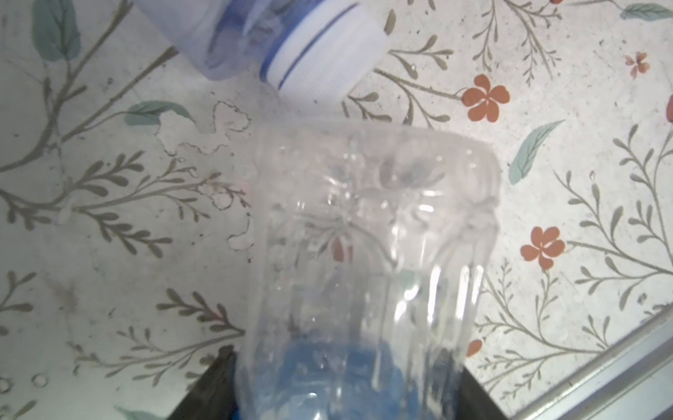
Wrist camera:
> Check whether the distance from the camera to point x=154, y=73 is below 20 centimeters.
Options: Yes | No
Yes
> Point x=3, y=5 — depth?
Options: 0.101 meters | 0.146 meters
0.101 meters
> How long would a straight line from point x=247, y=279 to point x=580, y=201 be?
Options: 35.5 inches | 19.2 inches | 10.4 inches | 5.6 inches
5.6 inches
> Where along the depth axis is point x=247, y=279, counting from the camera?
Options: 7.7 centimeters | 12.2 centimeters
12.2 centimeters
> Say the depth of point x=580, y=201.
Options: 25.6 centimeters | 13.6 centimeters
13.6 centimeters
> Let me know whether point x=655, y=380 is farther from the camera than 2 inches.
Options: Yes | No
Yes
